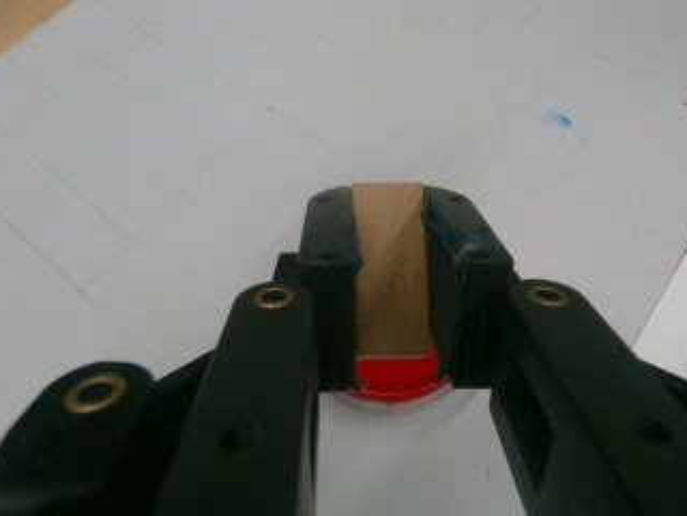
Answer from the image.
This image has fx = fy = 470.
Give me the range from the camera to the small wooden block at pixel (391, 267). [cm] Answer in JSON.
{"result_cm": 9.9}
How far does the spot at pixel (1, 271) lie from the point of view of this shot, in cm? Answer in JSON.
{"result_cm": 21.1}
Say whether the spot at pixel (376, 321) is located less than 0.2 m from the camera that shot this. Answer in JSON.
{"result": true}
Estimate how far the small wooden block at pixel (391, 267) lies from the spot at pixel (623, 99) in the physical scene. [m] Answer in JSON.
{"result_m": 0.184}
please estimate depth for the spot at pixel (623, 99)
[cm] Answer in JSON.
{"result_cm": 21.4}
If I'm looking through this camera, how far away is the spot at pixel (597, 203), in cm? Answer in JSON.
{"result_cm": 19.5}
